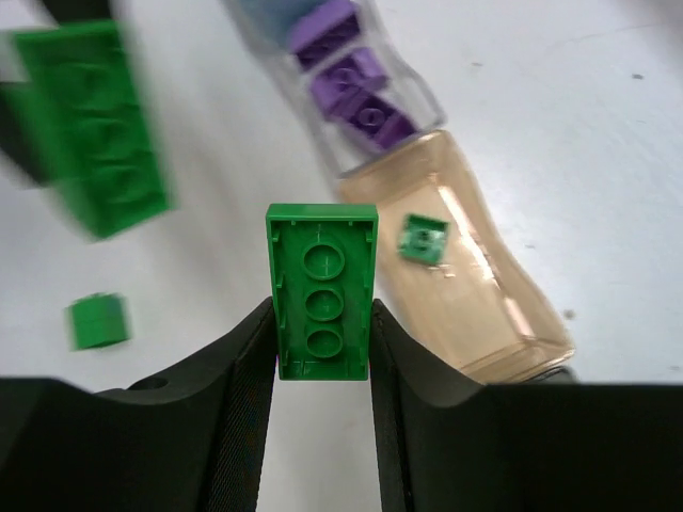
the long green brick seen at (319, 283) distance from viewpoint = 128 millimetres
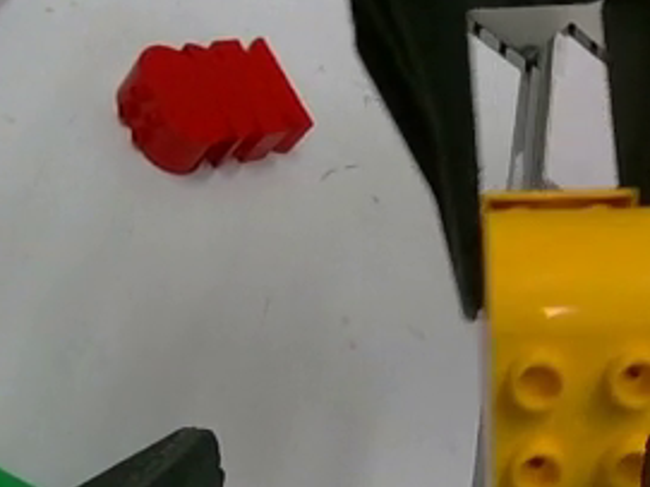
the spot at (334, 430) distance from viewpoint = 518 millimetres
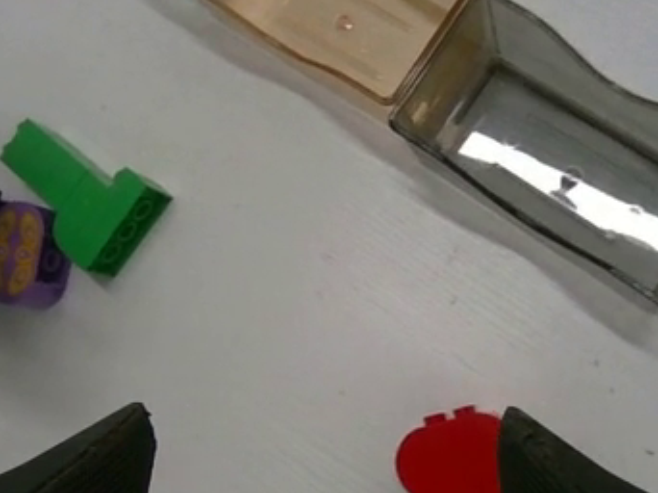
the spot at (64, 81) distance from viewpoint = 513 millimetres
